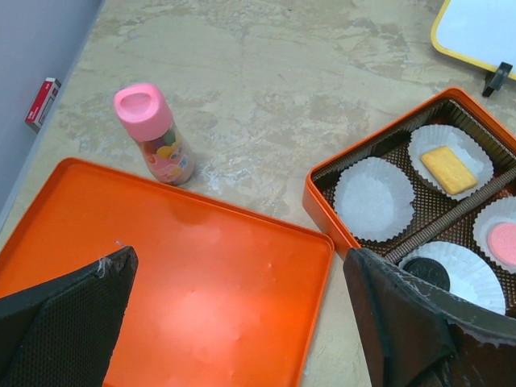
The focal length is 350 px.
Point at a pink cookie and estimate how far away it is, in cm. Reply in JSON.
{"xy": [511, 242], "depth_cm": 33.9}
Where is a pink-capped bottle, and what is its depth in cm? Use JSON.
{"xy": [141, 108], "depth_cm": 28.3}
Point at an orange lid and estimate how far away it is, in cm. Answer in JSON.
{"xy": [222, 310], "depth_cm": 33.3}
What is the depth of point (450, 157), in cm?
37.6
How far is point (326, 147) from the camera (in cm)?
40.4
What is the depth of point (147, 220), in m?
0.373
